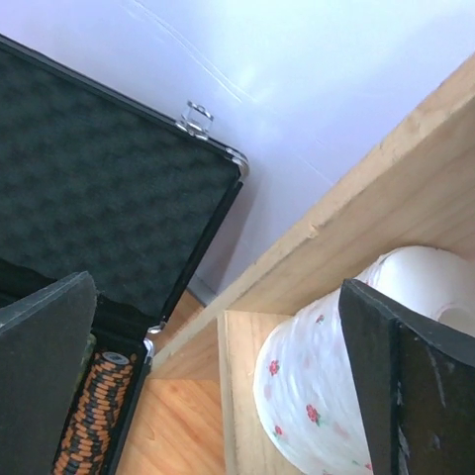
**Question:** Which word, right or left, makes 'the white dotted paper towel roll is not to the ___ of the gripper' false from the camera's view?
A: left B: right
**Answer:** B

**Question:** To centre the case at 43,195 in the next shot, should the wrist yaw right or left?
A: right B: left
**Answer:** B

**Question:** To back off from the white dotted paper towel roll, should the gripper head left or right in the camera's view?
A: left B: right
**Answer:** A

